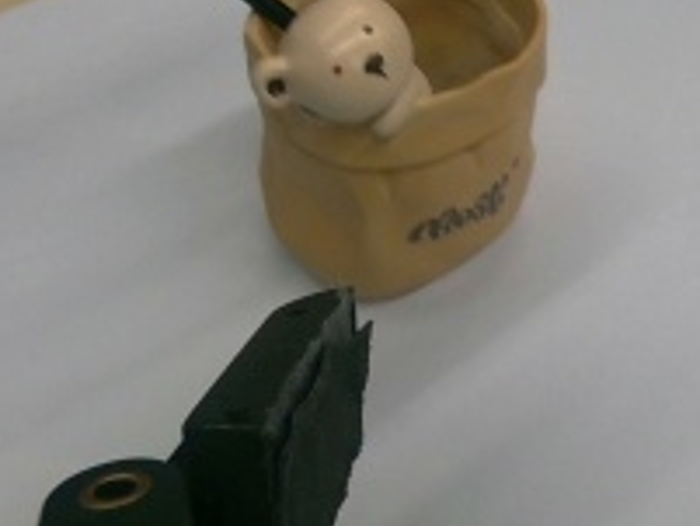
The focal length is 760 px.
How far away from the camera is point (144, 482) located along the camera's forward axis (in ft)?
0.235

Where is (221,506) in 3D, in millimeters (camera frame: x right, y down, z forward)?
(-12, 23, 73)

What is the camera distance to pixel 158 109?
29.7 centimetres

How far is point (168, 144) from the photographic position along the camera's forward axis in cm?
28.7

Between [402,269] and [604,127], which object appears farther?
[604,127]

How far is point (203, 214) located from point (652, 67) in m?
0.181

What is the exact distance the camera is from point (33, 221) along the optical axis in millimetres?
274

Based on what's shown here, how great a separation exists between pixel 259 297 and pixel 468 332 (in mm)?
67

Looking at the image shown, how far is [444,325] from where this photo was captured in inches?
9.34

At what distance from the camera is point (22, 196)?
28.1 cm

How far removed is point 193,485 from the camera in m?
0.073

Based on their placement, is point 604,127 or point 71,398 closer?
point 71,398

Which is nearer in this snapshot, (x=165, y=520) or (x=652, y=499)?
(x=165, y=520)

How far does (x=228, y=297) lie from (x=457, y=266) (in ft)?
0.240

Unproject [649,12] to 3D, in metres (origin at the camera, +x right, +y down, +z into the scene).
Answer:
(0.127, -0.108, 0.309)

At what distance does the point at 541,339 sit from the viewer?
230mm

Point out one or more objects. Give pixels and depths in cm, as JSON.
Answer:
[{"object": "pot", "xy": [402, 141], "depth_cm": 18.5}]

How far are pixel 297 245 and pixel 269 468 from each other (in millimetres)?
163
